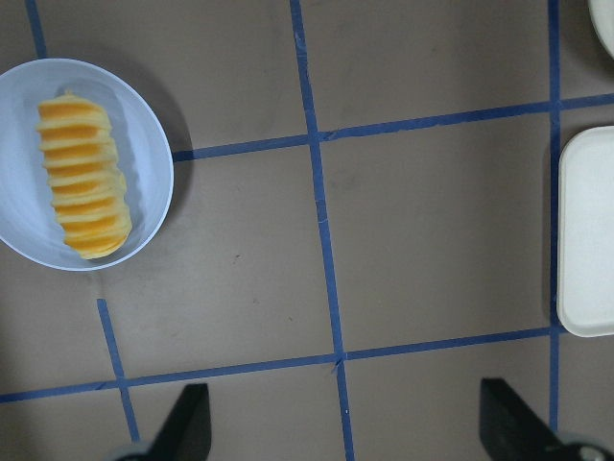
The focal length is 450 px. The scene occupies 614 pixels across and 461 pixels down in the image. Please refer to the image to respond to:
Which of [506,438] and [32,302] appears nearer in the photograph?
[506,438]

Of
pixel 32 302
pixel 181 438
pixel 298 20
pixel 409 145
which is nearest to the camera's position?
pixel 181 438

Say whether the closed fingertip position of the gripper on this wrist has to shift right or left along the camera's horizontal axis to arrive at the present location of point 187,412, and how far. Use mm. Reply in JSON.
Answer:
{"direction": "left", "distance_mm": 46}

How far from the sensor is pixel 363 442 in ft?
1.710

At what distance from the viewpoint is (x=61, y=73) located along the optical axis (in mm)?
409

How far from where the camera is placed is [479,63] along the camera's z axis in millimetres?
425

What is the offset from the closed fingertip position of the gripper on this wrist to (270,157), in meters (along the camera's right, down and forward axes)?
(-0.050, -0.131, 0.284)

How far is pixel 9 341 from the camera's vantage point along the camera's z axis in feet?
1.600

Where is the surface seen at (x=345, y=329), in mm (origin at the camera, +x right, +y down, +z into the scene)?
(40, 108, 488)

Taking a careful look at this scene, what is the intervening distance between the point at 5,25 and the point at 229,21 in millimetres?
211

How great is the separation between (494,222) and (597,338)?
0.602 feet

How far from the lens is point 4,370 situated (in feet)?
1.627

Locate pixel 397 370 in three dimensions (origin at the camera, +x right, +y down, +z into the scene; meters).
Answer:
(0.099, 0.156, 0.500)

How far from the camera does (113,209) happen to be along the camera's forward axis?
1.378ft

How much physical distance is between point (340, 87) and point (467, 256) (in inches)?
8.58

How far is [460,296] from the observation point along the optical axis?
480 mm

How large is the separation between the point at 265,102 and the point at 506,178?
0.827ft

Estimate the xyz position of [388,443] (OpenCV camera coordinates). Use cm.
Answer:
(9.2, 24.9, 52.2)

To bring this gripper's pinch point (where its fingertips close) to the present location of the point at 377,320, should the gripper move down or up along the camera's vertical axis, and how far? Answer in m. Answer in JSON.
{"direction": "down", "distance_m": 0.040}

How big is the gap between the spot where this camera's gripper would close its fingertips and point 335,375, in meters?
0.356

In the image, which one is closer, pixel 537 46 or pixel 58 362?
pixel 537 46

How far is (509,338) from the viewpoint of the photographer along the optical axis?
49.2 centimetres

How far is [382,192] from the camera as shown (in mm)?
453

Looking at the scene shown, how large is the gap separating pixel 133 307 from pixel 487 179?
39.4 centimetres

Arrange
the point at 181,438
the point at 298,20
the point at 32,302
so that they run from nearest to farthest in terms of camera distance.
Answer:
the point at 181,438 → the point at 298,20 → the point at 32,302

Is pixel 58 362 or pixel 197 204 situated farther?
pixel 58 362

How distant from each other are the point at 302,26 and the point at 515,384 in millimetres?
446
